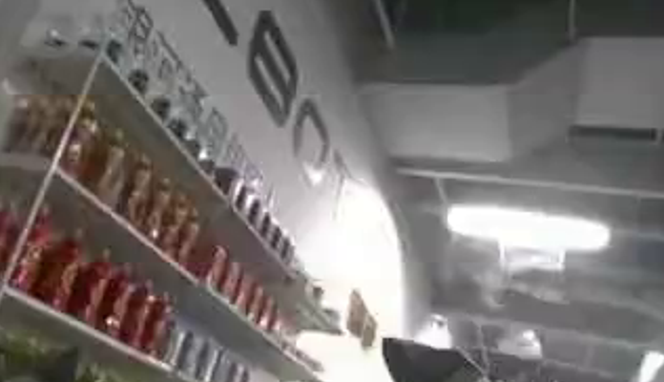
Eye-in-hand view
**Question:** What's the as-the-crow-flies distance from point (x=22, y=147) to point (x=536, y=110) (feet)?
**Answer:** Approximately 13.7 feet.

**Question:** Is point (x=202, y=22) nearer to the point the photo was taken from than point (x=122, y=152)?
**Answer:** no

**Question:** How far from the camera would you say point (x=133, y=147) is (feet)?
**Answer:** About 6.8 feet from the camera.

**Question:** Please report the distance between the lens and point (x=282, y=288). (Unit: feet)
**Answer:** Its depth is about 11.0 feet.

